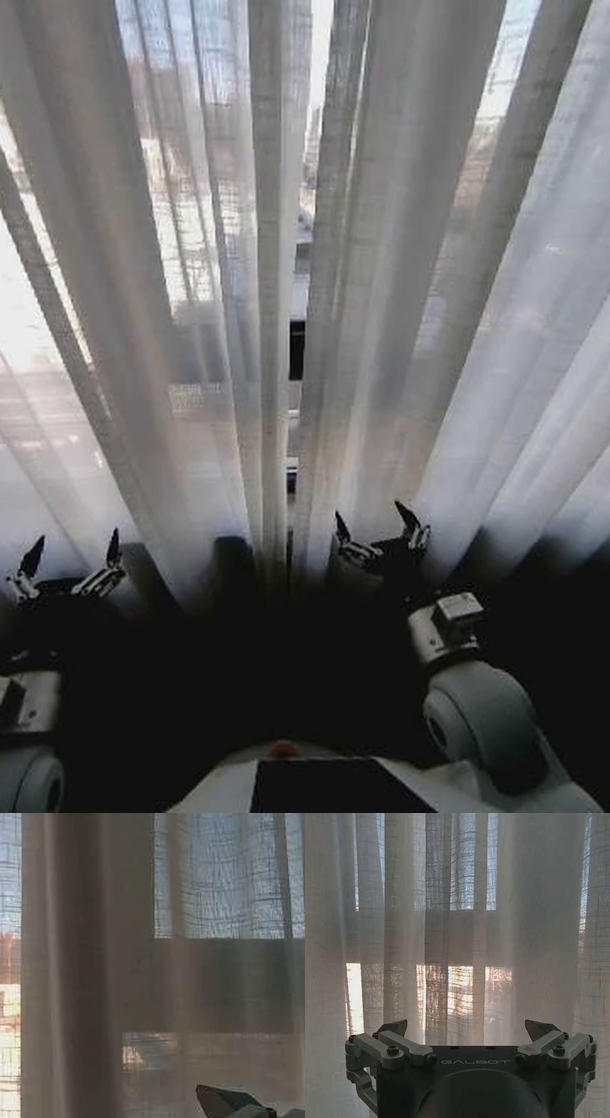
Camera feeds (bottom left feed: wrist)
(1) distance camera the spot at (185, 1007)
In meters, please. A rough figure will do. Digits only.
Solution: 7.84
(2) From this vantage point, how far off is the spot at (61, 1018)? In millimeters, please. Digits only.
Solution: 7354
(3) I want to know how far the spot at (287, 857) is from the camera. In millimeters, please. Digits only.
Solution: 8414
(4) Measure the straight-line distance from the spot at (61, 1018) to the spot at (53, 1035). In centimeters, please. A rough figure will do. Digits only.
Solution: 31
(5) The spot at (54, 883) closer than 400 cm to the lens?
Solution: no
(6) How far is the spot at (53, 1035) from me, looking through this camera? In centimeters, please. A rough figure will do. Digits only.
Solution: 729
